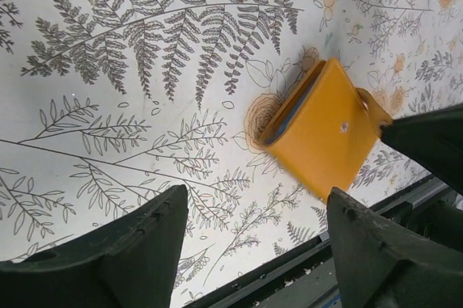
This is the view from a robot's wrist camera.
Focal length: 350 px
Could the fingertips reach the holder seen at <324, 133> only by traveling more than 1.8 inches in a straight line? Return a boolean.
True
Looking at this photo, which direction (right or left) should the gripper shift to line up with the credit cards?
right
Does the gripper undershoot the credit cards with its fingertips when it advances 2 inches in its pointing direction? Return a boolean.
True
